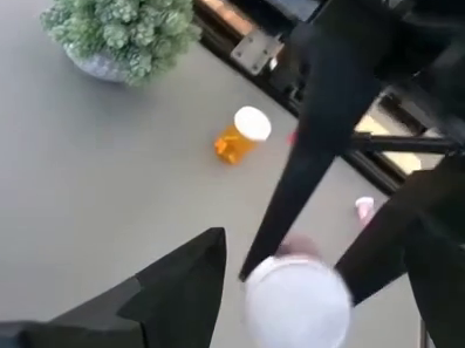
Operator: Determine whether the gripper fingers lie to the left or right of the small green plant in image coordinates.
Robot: Right
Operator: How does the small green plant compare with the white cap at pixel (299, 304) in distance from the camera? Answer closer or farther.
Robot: Farther
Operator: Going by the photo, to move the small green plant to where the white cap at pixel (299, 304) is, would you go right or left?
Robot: Right
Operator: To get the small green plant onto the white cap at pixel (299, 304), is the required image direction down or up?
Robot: Down
